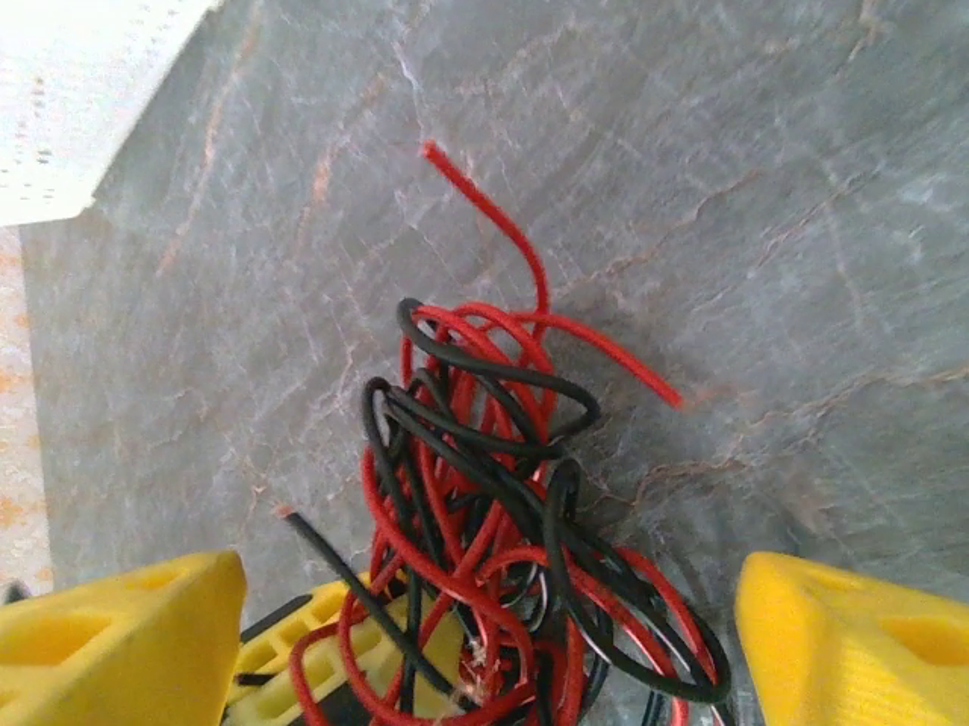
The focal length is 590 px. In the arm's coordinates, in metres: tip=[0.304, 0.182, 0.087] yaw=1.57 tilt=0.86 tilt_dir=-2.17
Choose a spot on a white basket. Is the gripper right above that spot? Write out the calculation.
White basket: at (85, 64)
Where the gripper would land: (687, 502)
Error right in the image: about -0.284 m
Error up in the image: about 0.181 m
Image right, in the arm's axes = (cos(yaw), sin(yaw)) = (cos(1.57), sin(1.57)) = (0.001, 1.000)
Image up, in the arm's axes = (-sin(yaw), cos(yaw)) = (-1.000, 0.001)
Move = error right * image right + error up * image up = -0.284 * (0.001, 1.000) + 0.181 * (-1.000, 0.001) = (-0.181, -0.284) m
Goal = tip + move = (0.304, 0.182) + (-0.181, -0.284) = (0.123, -0.102) m
Distance to move = sqrt((-0.181)^2 + (-0.284)^2) = 0.337 m
Lined up (within 0.02 m)? 0.337 >= 0.02, so no
